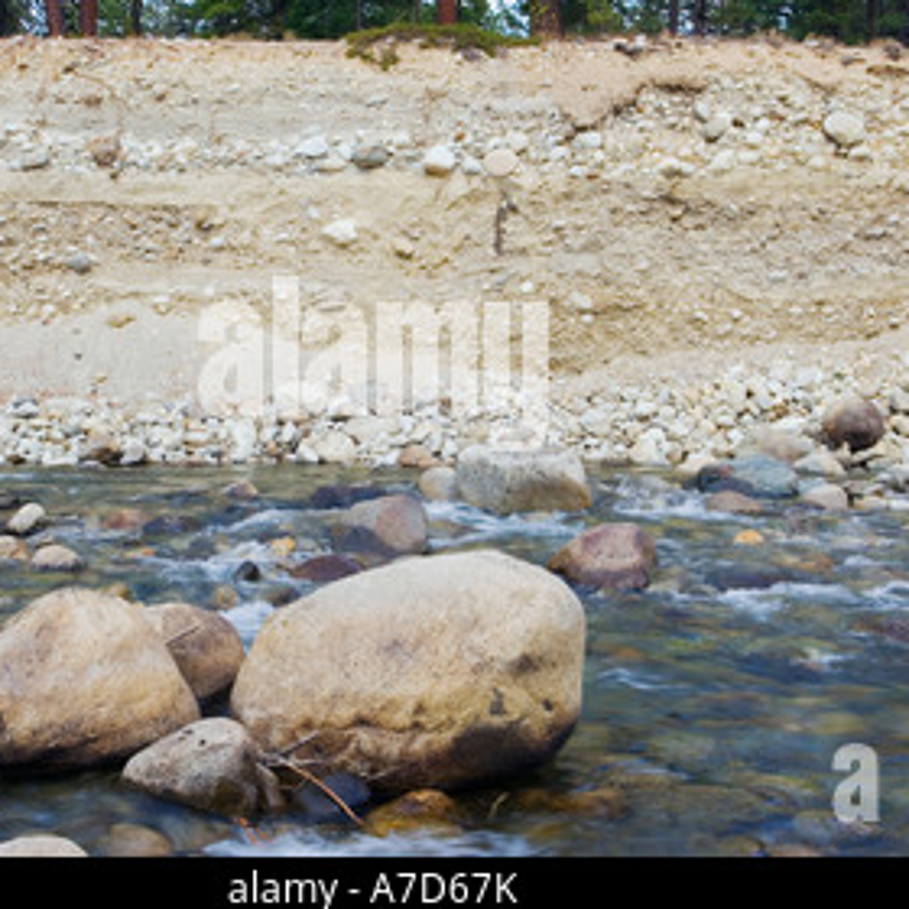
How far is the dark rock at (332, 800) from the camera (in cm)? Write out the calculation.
Edges: (296, 804), (371, 791)
True size: about 24.0 cm
Size in the image = sqrt((371 - 296)^2 + (804 - 791)^2) = 76 px
Focal length: about 990 px
Depth = focal length * true size / size in the image = 990 * 24.0 / 76 = 312.6 cm
